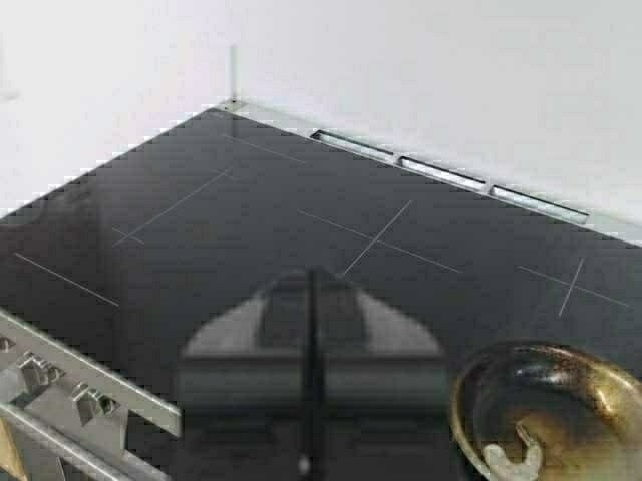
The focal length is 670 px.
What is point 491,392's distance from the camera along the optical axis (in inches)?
23.21

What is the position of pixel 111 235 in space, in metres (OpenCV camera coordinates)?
(-0.232, -0.027, 0.740)

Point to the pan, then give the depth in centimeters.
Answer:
(467,398), 56.6 centimeters

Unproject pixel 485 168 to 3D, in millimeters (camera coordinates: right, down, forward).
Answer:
(212, -119, 870)

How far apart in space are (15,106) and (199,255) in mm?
467

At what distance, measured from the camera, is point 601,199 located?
2.682 feet

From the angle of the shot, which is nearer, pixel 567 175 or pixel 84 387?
pixel 84 387

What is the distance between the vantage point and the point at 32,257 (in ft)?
2.30

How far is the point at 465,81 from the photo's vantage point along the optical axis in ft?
2.69

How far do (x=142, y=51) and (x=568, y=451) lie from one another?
84.3 centimetres

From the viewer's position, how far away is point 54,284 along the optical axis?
26.39 inches

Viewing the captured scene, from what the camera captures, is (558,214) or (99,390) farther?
(558,214)

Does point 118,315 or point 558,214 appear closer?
point 118,315

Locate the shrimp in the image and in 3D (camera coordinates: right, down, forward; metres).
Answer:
[529, 464], at (0.169, 0.167, 0.544)

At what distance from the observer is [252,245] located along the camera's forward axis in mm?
743

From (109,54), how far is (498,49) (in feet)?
2.08

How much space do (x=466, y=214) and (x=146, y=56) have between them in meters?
0.57

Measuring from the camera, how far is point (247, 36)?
3.079 feet

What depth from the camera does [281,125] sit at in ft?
3.17
